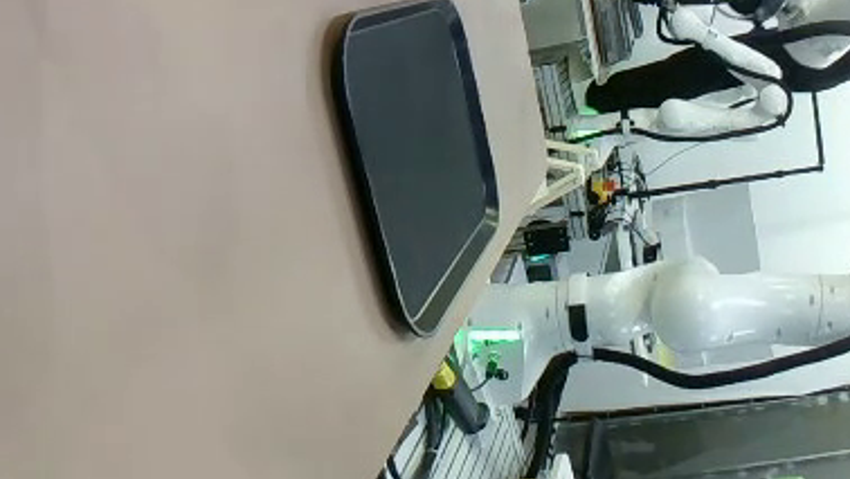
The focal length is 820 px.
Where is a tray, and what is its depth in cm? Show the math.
Location: (405, 86)
Edges: (387, 8), (451, 300)
Size in the image = √((451 - 387)² + (300 - 8)²) = 299 px
Actual size ≈ 27.0 cm
Depth = focal length × actual size / size in the image = 820 × 27.0 / 299 = 74.0 cm
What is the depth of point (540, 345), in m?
1.141
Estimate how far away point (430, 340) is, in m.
0.691
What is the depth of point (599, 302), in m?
1.133
